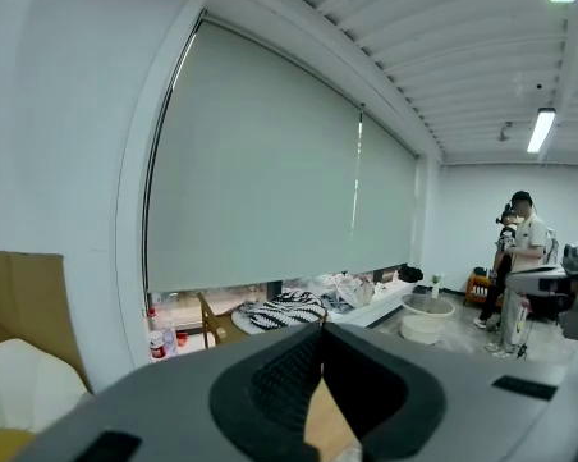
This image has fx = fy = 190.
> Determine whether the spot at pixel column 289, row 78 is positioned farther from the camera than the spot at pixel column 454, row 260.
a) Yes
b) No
b
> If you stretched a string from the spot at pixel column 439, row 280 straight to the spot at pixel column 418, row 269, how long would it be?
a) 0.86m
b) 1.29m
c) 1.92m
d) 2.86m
a
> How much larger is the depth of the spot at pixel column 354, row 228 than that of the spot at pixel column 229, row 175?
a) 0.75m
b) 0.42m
a
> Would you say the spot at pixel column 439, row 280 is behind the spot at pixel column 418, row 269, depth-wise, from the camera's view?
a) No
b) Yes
a
